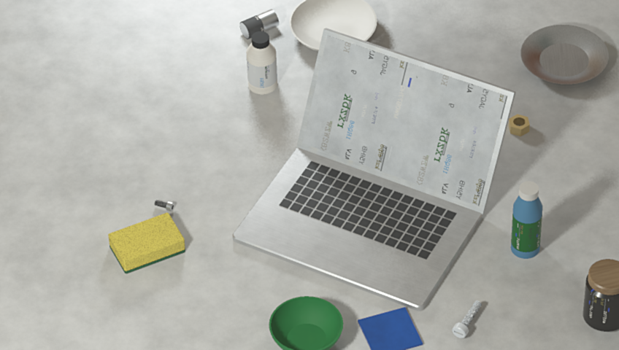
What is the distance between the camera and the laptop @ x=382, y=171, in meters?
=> 3.77
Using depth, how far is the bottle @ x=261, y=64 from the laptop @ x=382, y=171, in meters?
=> 0.29
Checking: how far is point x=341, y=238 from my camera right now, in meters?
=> 3.68
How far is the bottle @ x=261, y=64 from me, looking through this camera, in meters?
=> 3.88
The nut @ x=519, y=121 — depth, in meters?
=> 3.86
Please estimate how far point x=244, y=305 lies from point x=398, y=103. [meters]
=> 0.42
